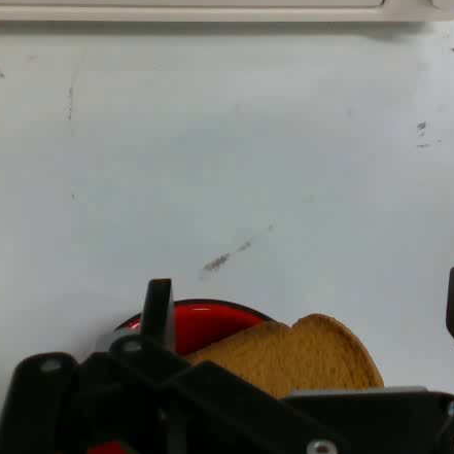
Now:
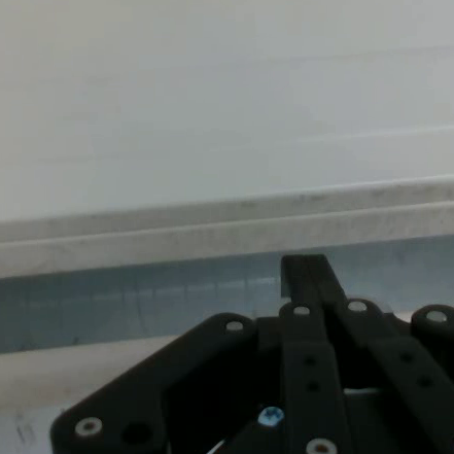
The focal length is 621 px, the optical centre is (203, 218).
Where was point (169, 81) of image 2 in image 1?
out of view
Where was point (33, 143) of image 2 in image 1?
out of view
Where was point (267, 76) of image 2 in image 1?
out of view
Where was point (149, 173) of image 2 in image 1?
out of view
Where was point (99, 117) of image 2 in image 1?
out of view
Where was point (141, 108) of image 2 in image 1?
out of view
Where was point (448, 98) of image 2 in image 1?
out of view
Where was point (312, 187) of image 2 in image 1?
out of view
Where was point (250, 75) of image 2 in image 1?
out of view
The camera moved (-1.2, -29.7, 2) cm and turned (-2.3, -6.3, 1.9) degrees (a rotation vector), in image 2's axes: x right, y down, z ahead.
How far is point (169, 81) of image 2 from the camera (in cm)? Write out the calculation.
Same point in image 1: out of view, so can't triangulate
Estimated depth ≈ 23.3 cm
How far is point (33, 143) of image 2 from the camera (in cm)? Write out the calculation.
Same point in image 1: out of view, so can't triangulate
Estimated depth ≈ 22.1 cm
